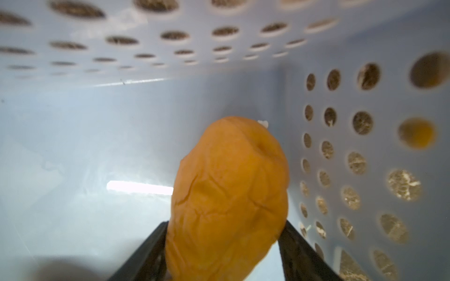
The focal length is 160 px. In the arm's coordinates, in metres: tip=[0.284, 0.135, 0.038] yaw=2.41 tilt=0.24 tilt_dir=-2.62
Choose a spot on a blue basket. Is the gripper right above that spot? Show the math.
Blue basket: at (97, 134)
Spot straight below the gripper: (222, 202)
Gap right in the image ≈ -0.080 m
Gap up in the image ≈ 0.052 m
Image right, in the arm's axes = (cos(yaw), sin(yaw)) = (cos(2.41), sin(2.41)) = (-0.744, 0.668)
Image up, in the arm's axes = (-sin(yaw), cos(yaw)) = (-0.668, -0.744)
Move = gap right × image right + gap up × image up = -0.080 × (-0.744, 0.668) + 0.052 × (-0.668, -0.744) = (0.025, -0.092) m
New position = tip + move = (0.284, 0.135) + (0.025, -0.092) = (0.309, 0.043) m
Distance to move = √(0.025² + (-0.092)²) = 0.095 m
Lined up (within 0.02 m)? 0.095 ≥ 0.02, so no
